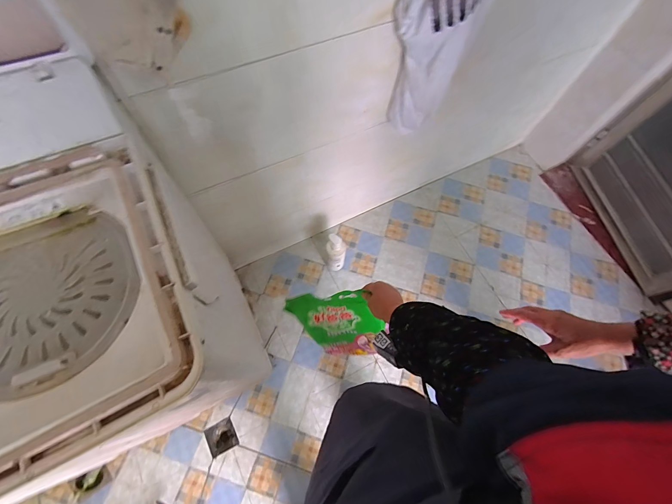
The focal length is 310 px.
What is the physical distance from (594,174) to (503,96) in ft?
1.927

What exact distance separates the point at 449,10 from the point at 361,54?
0.831 ft

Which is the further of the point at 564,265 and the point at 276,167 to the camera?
the point at 564,265

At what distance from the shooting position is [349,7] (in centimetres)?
66.1

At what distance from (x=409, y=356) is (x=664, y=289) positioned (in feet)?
4.694

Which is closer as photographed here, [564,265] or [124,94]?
[124,94]

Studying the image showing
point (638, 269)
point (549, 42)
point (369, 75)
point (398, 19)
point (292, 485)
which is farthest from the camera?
point (638, 269)

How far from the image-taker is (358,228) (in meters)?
1.402

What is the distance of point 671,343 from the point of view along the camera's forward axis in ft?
1.239

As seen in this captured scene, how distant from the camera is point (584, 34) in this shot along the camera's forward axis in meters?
1.128

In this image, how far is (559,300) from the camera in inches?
51.24

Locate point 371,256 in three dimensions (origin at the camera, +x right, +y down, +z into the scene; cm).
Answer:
(15.6, 1.8, 136.4)

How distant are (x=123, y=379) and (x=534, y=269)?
58.50 inches

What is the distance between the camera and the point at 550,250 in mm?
1399

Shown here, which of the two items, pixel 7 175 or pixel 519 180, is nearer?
pixel 7 175

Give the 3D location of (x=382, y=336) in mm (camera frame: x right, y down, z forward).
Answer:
(79, 144, 530)

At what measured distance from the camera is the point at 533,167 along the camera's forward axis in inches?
61.43

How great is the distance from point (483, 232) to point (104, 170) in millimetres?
1411

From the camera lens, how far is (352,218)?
1407 mm

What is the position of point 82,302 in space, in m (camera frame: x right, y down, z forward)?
(-0.336, 0.067, 0.412)

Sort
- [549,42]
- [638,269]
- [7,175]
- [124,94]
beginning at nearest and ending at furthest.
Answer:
[7,175], [124,94], [549,42], [638,269]

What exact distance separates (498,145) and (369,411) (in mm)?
1441

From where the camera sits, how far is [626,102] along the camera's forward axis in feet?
3.967
